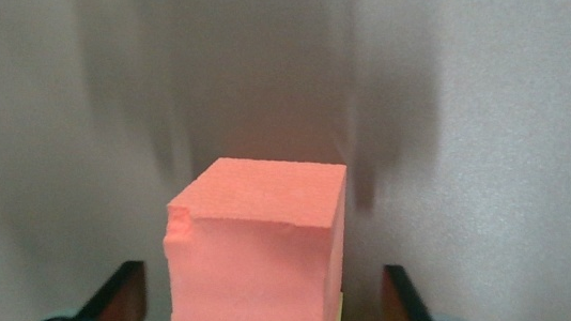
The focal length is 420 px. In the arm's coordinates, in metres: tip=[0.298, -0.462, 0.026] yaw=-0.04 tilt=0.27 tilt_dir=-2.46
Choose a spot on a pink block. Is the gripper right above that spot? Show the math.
Pink block: pixel (252, 241)
Spot straight below the gripper: (264, 287)
Error right in the picture ≈ 0.004 m
Error up in the picture ≈ 0.034 m
Picture right, in the arm's axes = (cos(yaw), sin(yaw)) = (cos(-0.04), sin(-0.04)) = (0.999, -0.040)
Picture up, in the arm's axes = (-sin(yaw), cos(yaw)) = (0.040, 0.999)
Move = error right · picture right + error up · picture up = 0.004 · (0.999, -0.040) + 0.034 · (0.040, 0.999) = (0.005, 0.034) m
Target = tip + move = (0.298, -0.462) + (0.005, 0.034) = (0.303, -0.428) m
Distance to move = √(0.005² + 0.034²) = 0.034 m
Lined up (within 0.02 m)? 0.034 ≥ 0.02, so no
